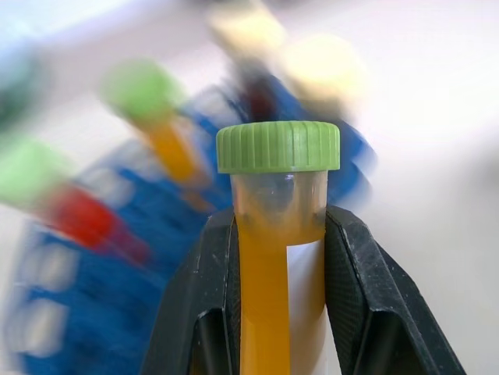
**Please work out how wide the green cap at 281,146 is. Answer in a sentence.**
I'd put it at 12 mm.

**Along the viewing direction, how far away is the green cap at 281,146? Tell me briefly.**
About 73 mm from the camera.

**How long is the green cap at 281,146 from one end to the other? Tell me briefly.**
About 32 mm.

